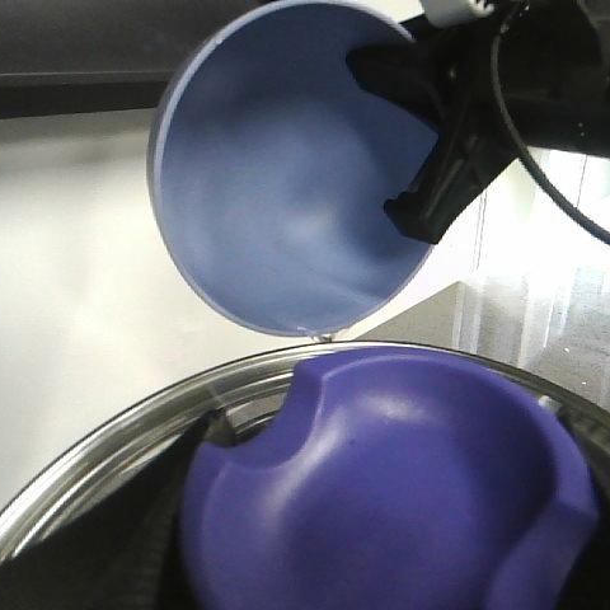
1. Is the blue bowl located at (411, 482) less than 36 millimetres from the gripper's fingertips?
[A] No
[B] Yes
[B] Yes
